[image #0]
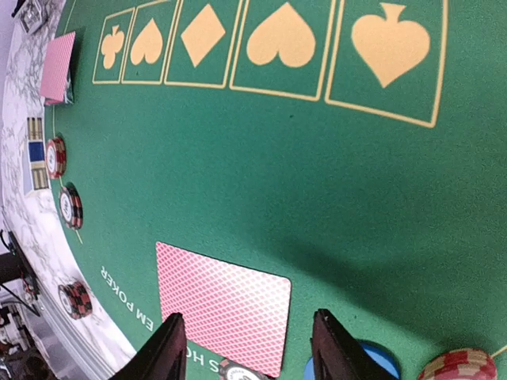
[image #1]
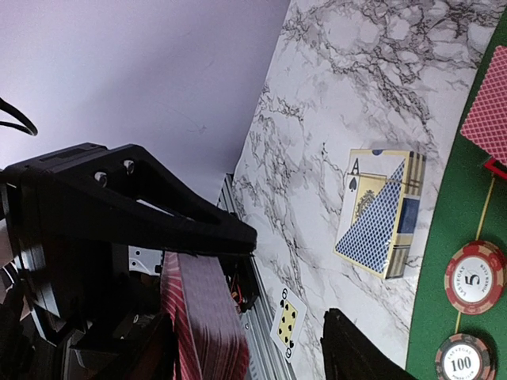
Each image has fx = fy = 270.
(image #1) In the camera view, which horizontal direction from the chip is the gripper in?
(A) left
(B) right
A
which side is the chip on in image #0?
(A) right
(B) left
B
